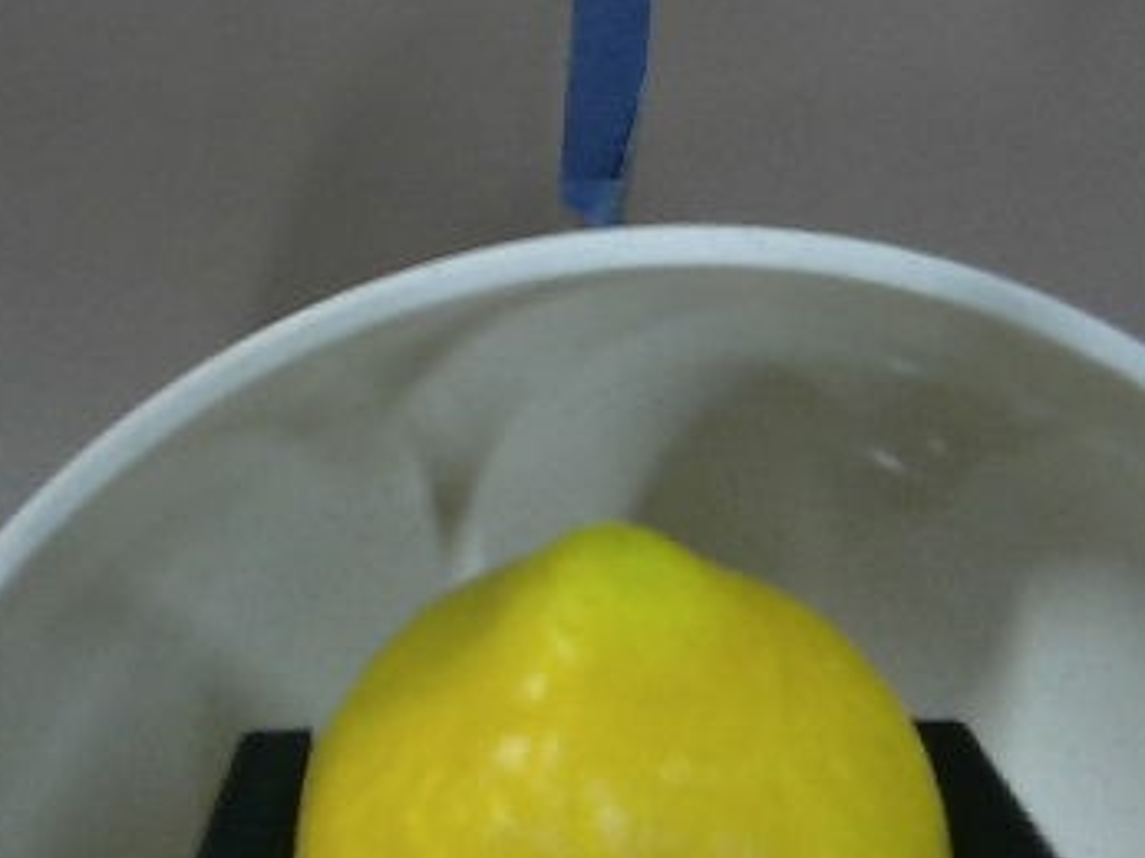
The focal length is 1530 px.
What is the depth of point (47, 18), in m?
0.195
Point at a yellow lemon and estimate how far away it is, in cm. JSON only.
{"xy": [621, 803], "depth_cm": 12.0}
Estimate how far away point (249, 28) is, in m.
0.195
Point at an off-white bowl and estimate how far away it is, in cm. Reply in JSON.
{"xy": [1083, 562], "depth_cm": 19.8}
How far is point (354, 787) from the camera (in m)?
0.131
